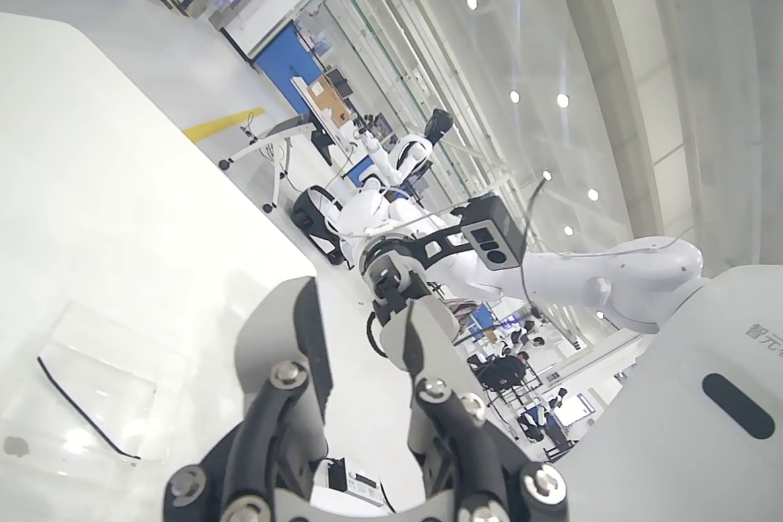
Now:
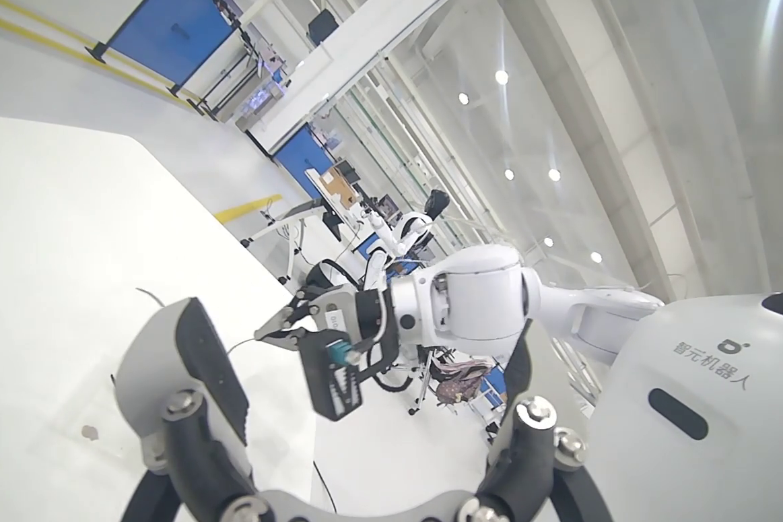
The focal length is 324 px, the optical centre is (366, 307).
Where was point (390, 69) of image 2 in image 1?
out of view
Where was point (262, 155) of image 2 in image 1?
[241, 60]
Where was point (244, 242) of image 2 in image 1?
[223, 164]
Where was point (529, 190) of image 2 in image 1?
[534, 117]
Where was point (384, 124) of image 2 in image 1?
[380, 28]
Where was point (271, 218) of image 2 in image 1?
[253, 136]
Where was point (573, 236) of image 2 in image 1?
[573, 171]
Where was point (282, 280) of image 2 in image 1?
[267, 208]
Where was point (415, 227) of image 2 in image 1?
[414, 153]
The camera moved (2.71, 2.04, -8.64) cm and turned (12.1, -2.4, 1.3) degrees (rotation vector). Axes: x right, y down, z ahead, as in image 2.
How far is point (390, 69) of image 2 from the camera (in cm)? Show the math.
Same point in image 1: out of view, so can't triangulate
Depth ≈ 514.5 cm
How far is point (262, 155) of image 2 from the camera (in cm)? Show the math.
Same point in image 1: (241, 60)
Lens distortion: too large to triangulate
Depth ≈ 536.1 cm
